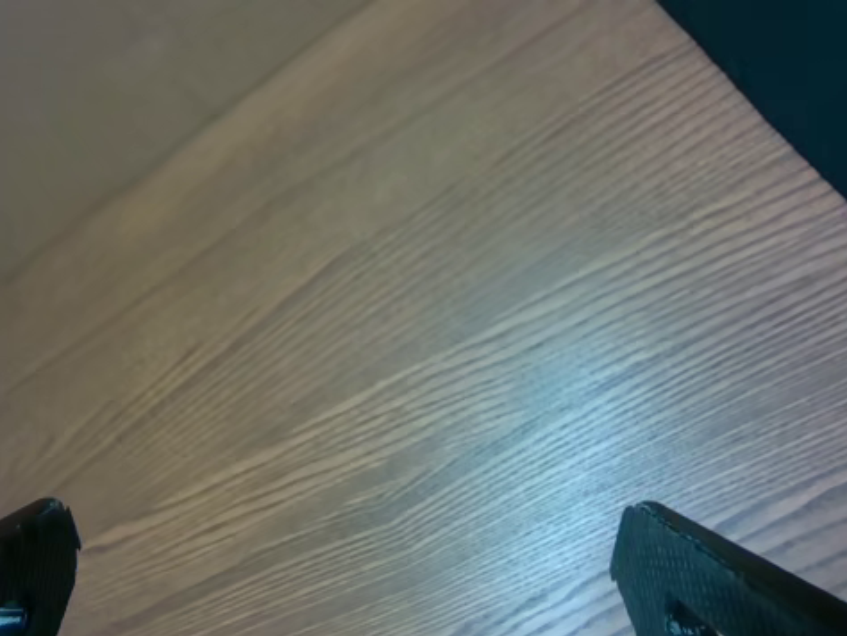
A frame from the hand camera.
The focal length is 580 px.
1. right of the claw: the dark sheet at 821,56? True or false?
true
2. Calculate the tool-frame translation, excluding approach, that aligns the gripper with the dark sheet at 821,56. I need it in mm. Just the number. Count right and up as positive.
288, 72
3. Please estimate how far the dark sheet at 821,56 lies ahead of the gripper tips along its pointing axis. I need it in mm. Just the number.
315
